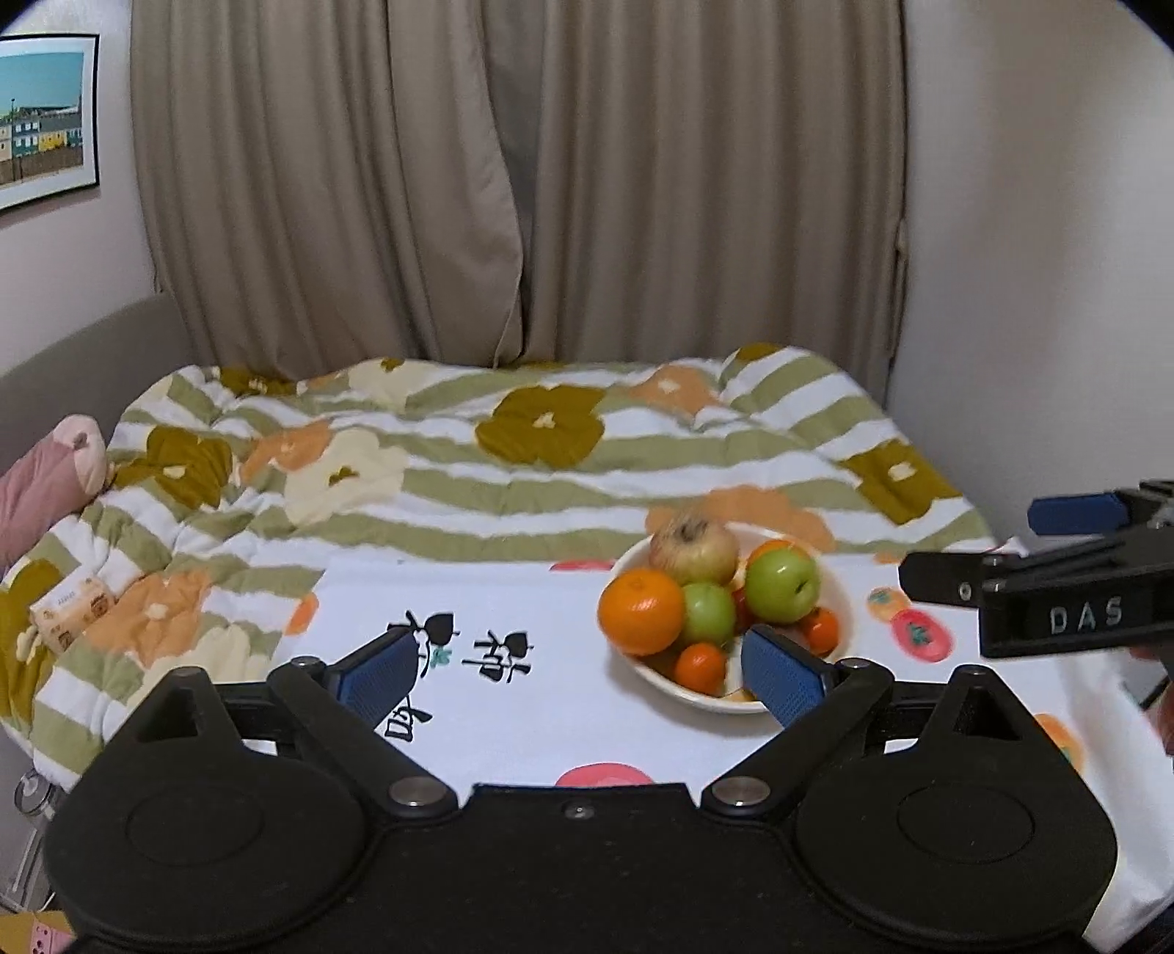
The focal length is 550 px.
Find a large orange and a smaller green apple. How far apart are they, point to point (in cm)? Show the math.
Large orange: at (642, 604), depth: about 34.2 cm
Smaller green apple: at (711, 614), depth: about 36.8 cm
Difference in the image plane: about 5.3 cm
Depth difference = 36.8 - 34.2 = 2.6 cm
Distance = sqrt(difference in the image plane^2 + depth difference^2) = sqrt(5.3^2 + 2.6^2) = 5.9 cm
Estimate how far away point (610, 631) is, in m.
0.346
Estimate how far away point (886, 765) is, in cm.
6.0
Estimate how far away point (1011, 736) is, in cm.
6.6
